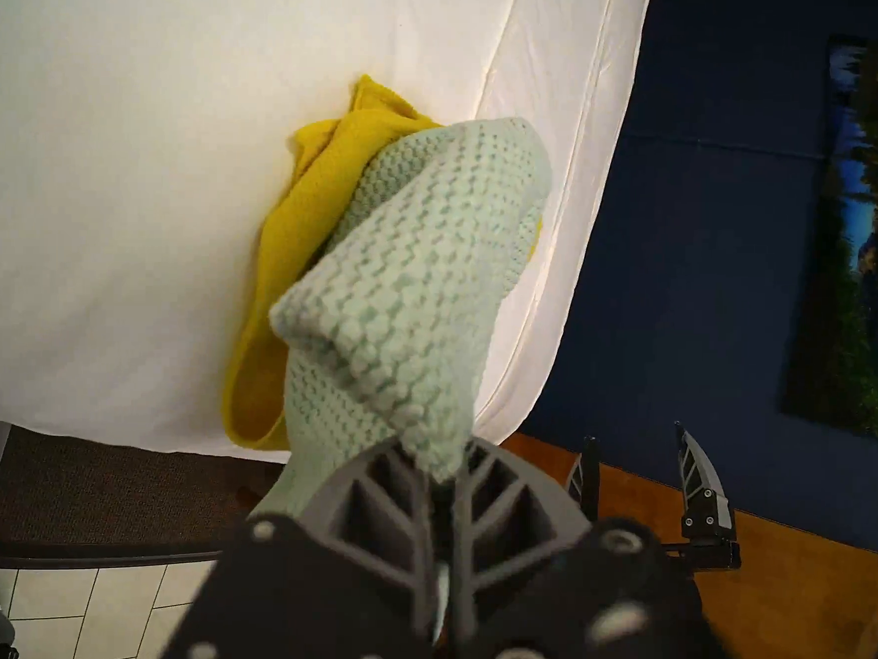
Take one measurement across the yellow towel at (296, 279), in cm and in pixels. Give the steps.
Physical size ≈ 14.5 cm
Endpoints: (226, 431), (386, 88)
Size in pixels = √((386 − 226)² + (431 − 88)²) = 378 px
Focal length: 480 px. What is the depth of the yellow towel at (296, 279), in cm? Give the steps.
Depth = focal length × physical size / size in pixels = 480 × 14.5 / 378 = 18.4 cm
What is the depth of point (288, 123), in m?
0.157
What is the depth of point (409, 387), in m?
0.107
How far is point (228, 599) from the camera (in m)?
0.063
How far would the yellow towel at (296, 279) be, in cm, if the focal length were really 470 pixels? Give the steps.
Depth = focal length × physical size / size in pixels = 470 × 14.5 / 378 = 18.0 cm
